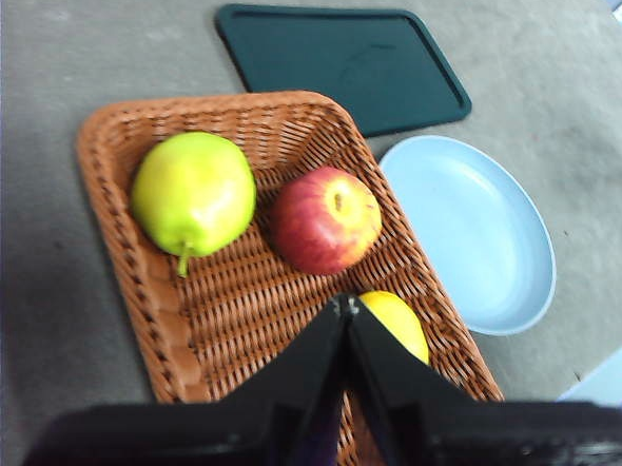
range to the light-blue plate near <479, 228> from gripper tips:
0.373m
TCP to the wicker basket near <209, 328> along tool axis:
0.147m
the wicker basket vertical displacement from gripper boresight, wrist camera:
down 0.105m
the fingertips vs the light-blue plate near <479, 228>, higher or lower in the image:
lower
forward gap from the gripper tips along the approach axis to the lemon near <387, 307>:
0.145m
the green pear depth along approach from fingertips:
0.143m
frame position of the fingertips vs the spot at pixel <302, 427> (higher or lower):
higher
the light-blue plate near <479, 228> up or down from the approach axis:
down
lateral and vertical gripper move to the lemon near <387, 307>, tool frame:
right 0.026m, down 0.088m
